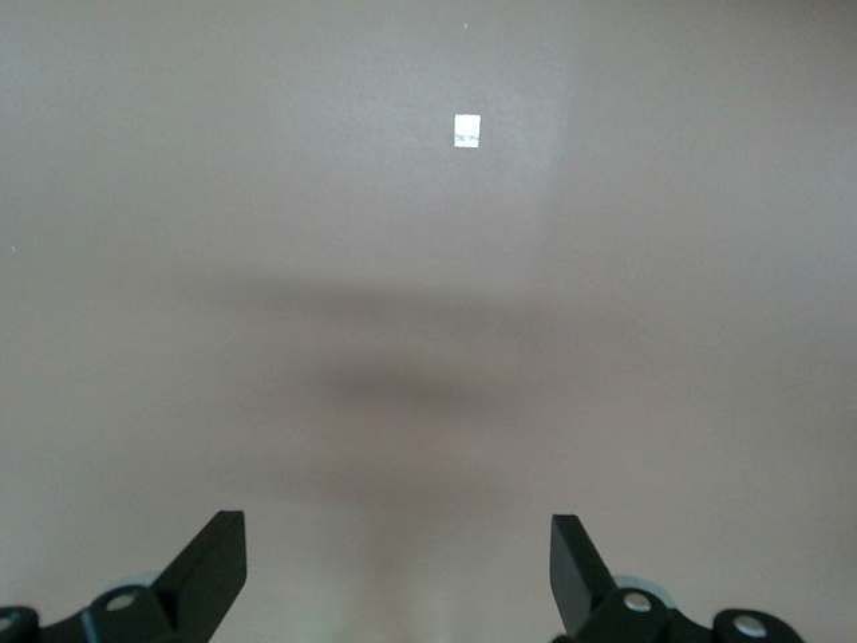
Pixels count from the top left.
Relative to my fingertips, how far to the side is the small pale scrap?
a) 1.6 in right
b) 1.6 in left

a

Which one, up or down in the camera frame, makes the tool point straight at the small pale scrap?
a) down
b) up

b

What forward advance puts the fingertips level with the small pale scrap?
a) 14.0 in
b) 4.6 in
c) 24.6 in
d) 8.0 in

a

